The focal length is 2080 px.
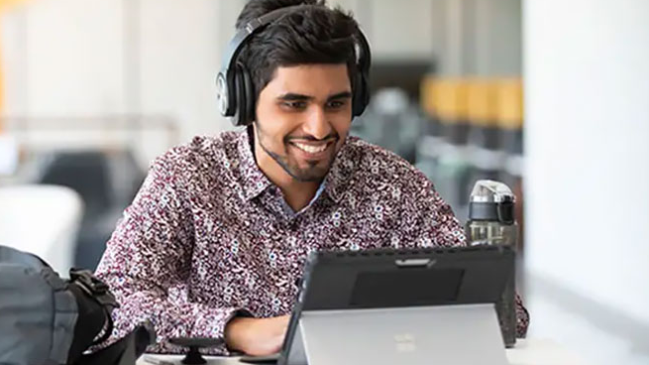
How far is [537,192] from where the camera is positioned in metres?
7.22

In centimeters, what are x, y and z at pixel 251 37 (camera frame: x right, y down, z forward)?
(-11, -23, 325)

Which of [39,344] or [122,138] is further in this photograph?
[122,138]

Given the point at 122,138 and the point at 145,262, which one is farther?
the point at 122,138

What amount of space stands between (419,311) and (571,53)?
4.27 meters

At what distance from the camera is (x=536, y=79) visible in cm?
716

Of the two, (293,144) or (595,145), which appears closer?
(293,144)

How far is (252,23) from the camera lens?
3233 millimetres

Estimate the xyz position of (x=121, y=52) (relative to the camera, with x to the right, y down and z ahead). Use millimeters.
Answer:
(-1667, -1069, 17070)

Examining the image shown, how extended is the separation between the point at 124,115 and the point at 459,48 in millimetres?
3297

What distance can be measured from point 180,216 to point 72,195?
476 centimetres

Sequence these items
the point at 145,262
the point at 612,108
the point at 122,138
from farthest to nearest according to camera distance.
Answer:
the point at 122,138 → the point at 612,108 → the point at 145,262

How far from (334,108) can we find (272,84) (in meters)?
0.11

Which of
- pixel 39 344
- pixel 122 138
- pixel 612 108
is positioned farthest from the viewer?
pixel 122 138

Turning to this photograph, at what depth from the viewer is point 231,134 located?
3448 millimetres

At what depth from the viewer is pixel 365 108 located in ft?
11.3

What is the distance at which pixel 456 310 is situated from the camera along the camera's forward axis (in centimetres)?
271

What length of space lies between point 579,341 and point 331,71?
13.1 ft

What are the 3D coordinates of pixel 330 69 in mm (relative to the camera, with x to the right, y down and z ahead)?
(9, -171, 3157)

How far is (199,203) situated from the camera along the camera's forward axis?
3251 mm

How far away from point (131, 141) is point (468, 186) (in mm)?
3946

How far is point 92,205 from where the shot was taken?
41.1 feet

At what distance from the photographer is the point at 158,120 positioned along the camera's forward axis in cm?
1722
